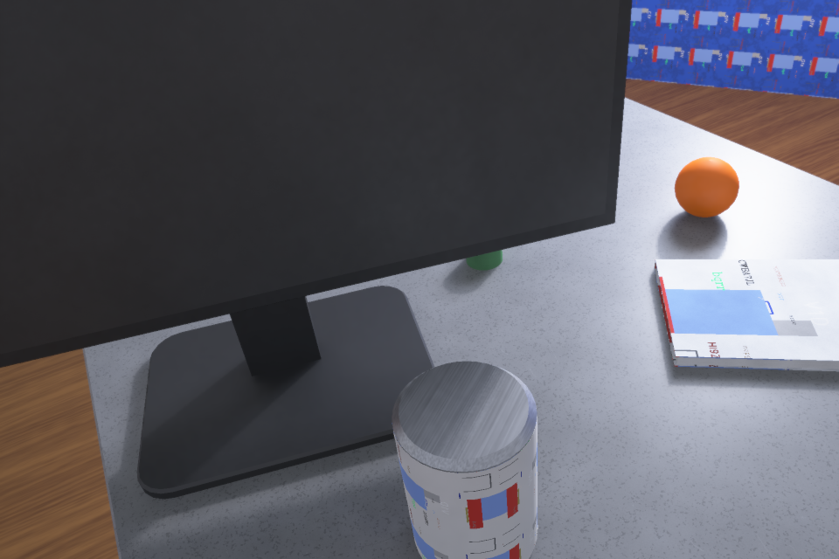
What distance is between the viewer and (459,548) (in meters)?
0.354

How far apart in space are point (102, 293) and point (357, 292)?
0.218 meters

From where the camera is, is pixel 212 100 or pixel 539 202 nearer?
pixel 212 100

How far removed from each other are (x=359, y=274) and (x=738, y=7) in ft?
9.311

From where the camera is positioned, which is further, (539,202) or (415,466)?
(539,202)

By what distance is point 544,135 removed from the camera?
0.454 m

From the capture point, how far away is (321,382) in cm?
50.9

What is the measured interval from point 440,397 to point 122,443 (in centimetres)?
27.8

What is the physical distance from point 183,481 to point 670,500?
0.313 m

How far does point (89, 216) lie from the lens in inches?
16.06

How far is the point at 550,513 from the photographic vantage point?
41.1 centimetres

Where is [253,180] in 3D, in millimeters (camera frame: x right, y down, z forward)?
(-104, -62, 421)

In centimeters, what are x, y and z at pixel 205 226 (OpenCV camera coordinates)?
(-13.7, -3.4, 43.1)

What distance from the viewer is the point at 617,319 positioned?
21.44 inches

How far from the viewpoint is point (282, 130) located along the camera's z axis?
1.337 feet

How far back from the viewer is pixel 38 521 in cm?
148.0

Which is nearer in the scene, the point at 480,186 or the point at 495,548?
the point at 495,548

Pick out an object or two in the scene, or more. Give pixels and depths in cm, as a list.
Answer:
- monitor (284, 195): 43.2 cm
- ball (706, 187): 61.2 cm
